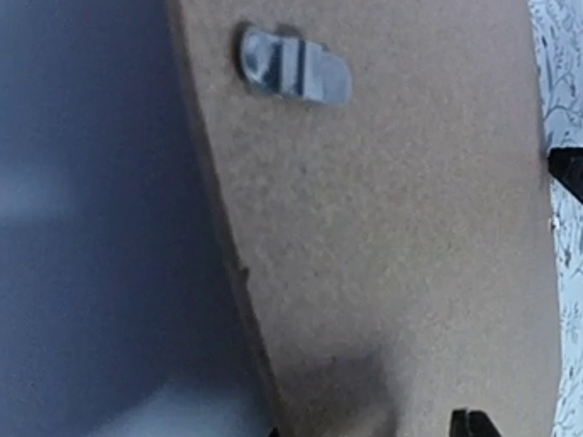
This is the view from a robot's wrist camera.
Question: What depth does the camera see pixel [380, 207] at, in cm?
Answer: Pixel [380, 207] sits about 11.6 cm away.

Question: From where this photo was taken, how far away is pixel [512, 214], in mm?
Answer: About 236 mm from the camera.

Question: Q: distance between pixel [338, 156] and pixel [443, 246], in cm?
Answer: 6.3 cm

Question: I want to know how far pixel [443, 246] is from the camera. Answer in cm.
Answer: 15.1 cm or so.

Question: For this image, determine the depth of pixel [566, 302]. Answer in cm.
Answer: The camera is 38.5 cm from pixel [566, 302].

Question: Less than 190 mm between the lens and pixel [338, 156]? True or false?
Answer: true

